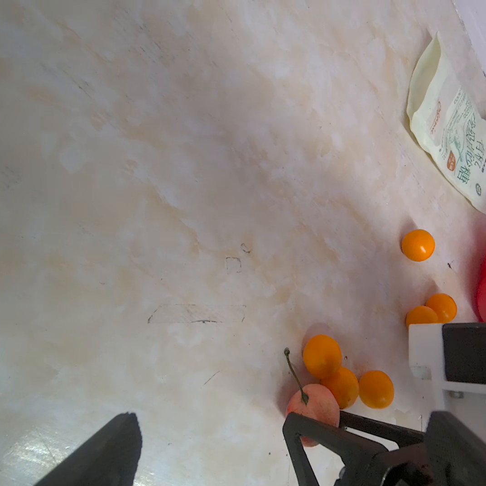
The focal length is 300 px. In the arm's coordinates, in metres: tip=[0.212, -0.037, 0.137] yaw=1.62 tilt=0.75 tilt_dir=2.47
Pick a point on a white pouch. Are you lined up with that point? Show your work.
White pouch: at (452, 132)
Spot straight below the gripper: (173, 352)
Gap right in the image ≈ 0.350 m
Gap up in the image ≈ 0.227 m
Image right, in the arm's axes = (cos(yaw), sin(yaw)) = (cos(1.62), sin(1.62)) = (-0.049, 0.999)
Image up, in the arm's axes = (-sin(yaw), cos(yaw)) = (-0.999, -0.049)
Move = gap right × image right + gap up × image up = 0.350 × (-0.049, 0.999) + 0.227 × (-0.999, -0.049) = (-0.244, 0.339) m
Target = tip + move = (0.212, -0.037) + (-0.244, 0.339) = (-0.032, 0.302) m
Distance to move = √((-0.244)² + 0.339²) = 0.418 m
Lined up (within 0.02 m)? 0.418 ≥ 0.02, so no
